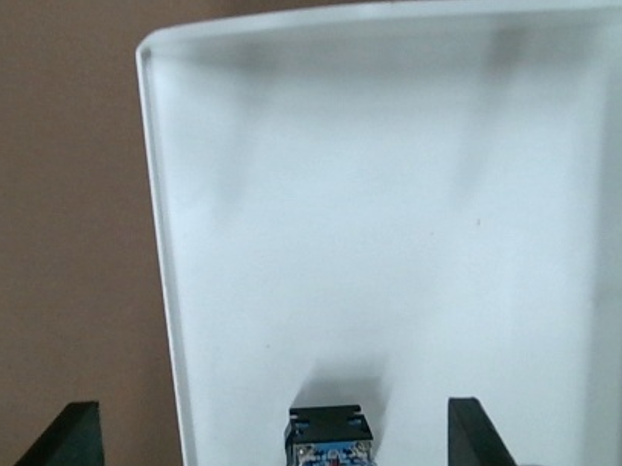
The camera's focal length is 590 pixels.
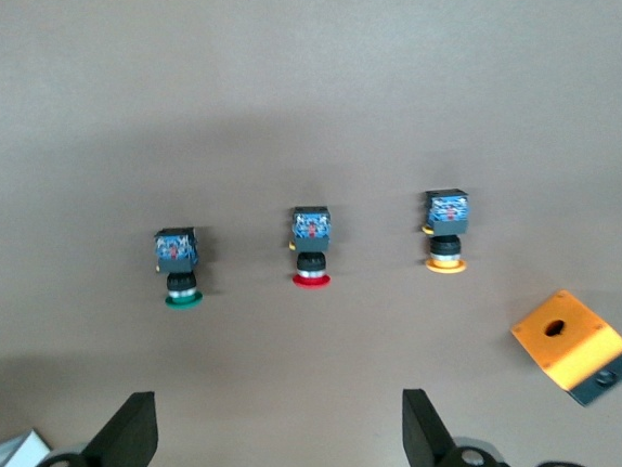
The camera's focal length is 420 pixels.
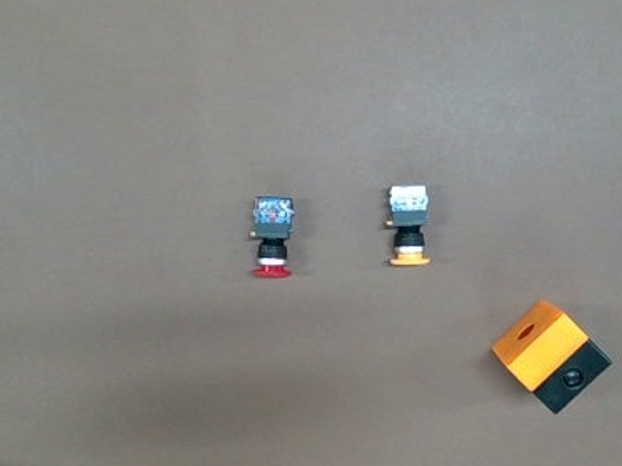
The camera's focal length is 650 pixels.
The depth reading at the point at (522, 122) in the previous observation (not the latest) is 392 millimetres.
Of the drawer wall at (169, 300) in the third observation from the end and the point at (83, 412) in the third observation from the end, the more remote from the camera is the drawer wall at (169, 300) in the third observation from the end.
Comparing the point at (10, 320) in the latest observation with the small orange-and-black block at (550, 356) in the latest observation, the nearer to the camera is the small orange-and-black block at (550, 356) in the latest observation.
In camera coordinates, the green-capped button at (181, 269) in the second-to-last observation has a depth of 408 millimetres.
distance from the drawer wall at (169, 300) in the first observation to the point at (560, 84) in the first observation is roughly 184 millimetres
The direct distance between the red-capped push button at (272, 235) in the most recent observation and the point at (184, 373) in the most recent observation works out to 178 millimetres.
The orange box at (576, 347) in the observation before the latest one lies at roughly 389 millimetres from the camera.
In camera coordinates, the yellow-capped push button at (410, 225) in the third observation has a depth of 615 millimetres.
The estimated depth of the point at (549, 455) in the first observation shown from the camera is 281 millimetres.
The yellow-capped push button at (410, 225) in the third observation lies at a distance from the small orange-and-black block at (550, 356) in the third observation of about 176 millimetres.
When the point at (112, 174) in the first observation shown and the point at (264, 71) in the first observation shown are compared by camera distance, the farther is the point at (112, 174) in the first observation shown.
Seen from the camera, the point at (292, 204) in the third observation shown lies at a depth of 632 millimetres.
